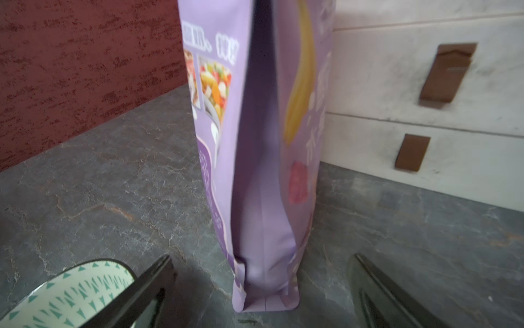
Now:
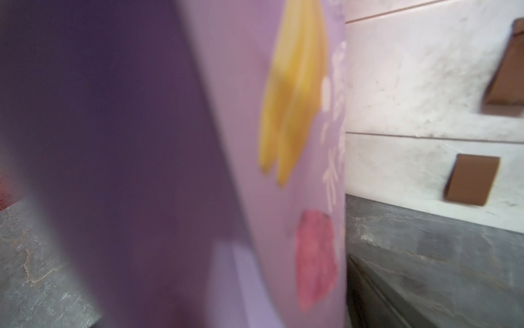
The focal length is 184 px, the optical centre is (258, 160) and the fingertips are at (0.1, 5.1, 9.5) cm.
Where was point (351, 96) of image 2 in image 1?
[338, 85]
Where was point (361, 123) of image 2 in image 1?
[343, 107]
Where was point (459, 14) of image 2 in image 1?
[408, 36]
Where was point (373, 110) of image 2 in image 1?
[352, 97]
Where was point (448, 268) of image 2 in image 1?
[389, 212]
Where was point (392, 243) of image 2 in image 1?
[356, 196]
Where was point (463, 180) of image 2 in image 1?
[406, 152]
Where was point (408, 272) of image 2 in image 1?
[363, 214]
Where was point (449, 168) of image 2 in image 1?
[399, 144]
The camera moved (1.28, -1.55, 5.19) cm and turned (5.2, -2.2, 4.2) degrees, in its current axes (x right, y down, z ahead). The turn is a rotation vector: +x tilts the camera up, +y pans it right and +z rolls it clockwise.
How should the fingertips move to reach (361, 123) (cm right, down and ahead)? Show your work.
In image 1: (343, 107)
Lens distortion: small, but non-square pixels can throw off triangulation
Depth ≈ 15.0 cm
Right of the camera ≈ 8.4 cm
Down from the camera ≈ -2.8 cm
From the fingertips = (right, down, depth) - fingertips = (8.4, -2.8, 15.0) - (0.1, 5.1, 9.5) = (8.3, -7.9, 5.5) cm
Would the fingertips close on that exact spot? no
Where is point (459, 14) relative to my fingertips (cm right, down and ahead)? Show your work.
In image 1: (408, 36)
Lens distortion: small
Corrected for the turn = (408, 36) rotated by (-5.2, 2.2, -4.2) degrees = (402, 45)
Shift in x = 402 - 459 = -57 px
Pixels from centre = 402 - 258 = 144 px
Depth = (focal length * move right - pixels from centre * move ahead) / shift = (184 * 1.28 - 144 * 5.19) / (-57) = (235.52 - 747.36) / (-57) = -511.84 / (-57) = 9.0 cm
Right of the camera ≈ 9.8 cm
Down from the camera ≈ -6.7 cm
From the fingertips = (right, down, depth) - fingertips = (9.8, -6.7, 9.0) - (0.1, 5.1, 9.5) = (9.7, -11.8, -0.5) cm
Would the fingertips close on that exact spot? no
